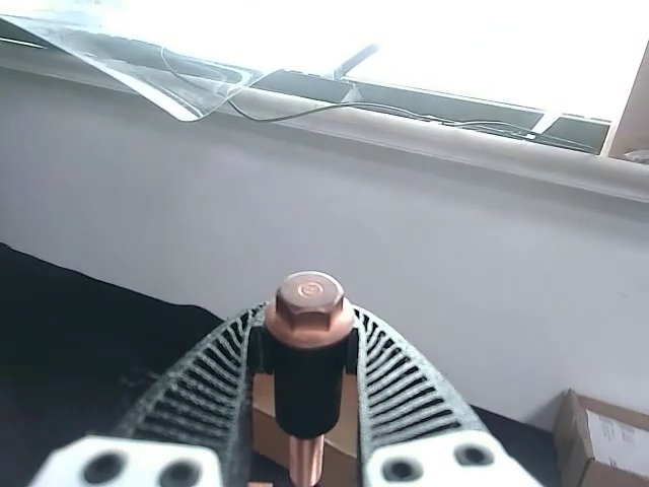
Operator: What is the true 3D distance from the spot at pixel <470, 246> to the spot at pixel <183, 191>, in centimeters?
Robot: 33.6 centimeters
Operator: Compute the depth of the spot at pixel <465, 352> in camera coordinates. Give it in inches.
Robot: 18.9 inches
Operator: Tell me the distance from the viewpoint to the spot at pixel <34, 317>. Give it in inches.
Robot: 21.6 inches
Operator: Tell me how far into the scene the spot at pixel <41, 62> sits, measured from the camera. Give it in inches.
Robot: 21.3 inches
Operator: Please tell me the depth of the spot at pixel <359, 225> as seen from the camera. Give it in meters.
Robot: 0.493 meters
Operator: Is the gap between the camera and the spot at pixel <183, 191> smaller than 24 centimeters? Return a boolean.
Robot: False
